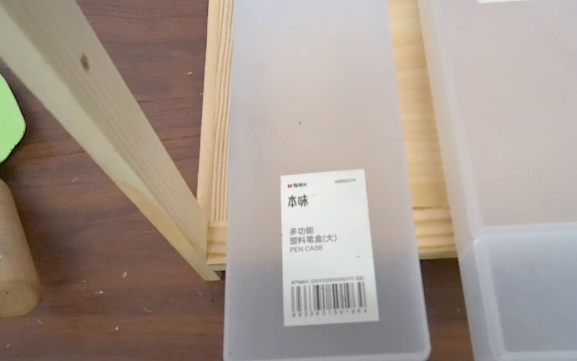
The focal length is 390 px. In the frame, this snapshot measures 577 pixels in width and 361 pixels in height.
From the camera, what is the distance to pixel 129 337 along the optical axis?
7.08 inches

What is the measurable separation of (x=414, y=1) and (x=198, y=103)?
5.10 inches

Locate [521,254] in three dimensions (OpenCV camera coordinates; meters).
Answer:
(0.083, 0.025, 0.133)

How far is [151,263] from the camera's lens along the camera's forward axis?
0.20m

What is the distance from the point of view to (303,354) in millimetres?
121

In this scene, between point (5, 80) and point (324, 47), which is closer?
point (324, 47)

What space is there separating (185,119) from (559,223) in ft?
0.63

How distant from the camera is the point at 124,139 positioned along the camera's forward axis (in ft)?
0.35

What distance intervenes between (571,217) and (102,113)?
0.16 m

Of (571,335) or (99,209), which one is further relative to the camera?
(99,209)

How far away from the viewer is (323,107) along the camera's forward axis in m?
0.17

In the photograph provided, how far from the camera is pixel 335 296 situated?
0.13 metres

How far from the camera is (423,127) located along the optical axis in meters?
0.18

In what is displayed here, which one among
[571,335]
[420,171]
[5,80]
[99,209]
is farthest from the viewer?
[5,80]

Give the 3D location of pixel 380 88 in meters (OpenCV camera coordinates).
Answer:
(0.040, -0.034, 0.172)

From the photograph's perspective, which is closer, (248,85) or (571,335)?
(571,335)

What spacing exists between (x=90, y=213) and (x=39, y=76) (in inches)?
5.81

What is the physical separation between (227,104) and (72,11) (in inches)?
4.69

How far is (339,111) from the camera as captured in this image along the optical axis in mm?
168

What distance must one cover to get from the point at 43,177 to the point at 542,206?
24.9cm

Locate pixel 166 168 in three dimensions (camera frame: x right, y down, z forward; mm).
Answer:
(-41, -2, 135)

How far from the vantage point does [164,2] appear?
28.6cm

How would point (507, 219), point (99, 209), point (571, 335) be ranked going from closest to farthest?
point (571, 335) → point (507, 219) → point (99, 209)
